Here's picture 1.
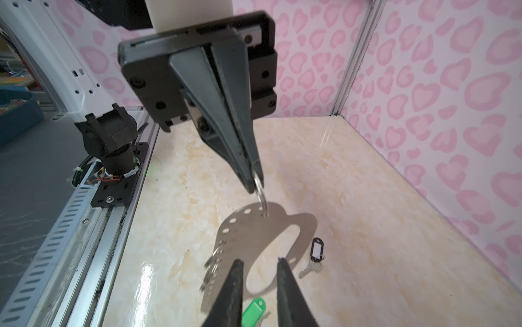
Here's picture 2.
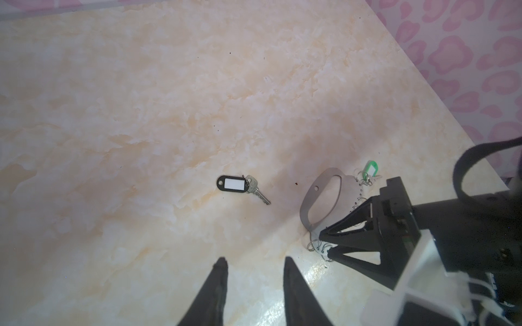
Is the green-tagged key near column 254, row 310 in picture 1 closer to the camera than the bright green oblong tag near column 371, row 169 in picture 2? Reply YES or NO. YES
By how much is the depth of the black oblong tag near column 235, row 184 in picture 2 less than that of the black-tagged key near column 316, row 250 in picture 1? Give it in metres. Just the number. 0.080
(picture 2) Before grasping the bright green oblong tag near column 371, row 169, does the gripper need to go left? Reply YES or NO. NO
